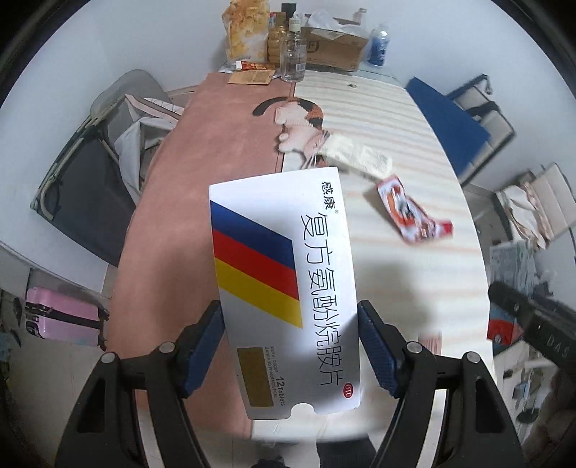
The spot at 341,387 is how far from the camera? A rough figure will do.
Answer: 95 millimetres.
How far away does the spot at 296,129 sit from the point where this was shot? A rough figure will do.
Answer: 431 millimetres.
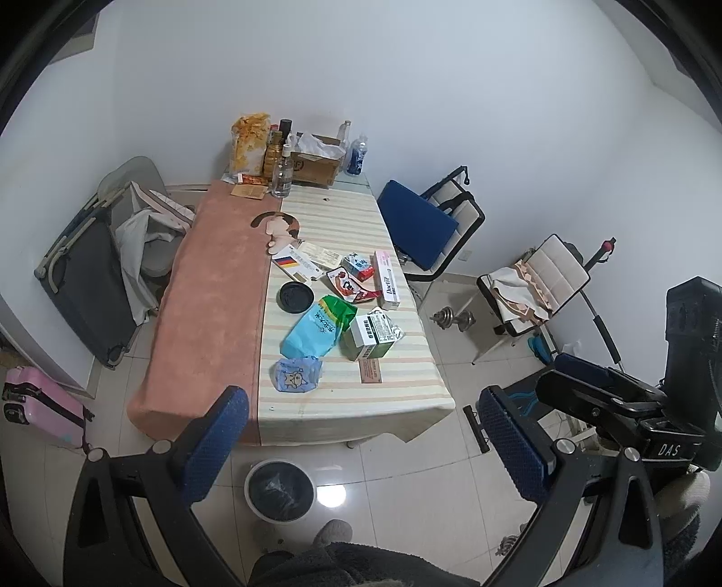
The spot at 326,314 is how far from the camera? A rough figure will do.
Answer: 643 millimetres.
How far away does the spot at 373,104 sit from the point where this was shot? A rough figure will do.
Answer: 995 millimetres.
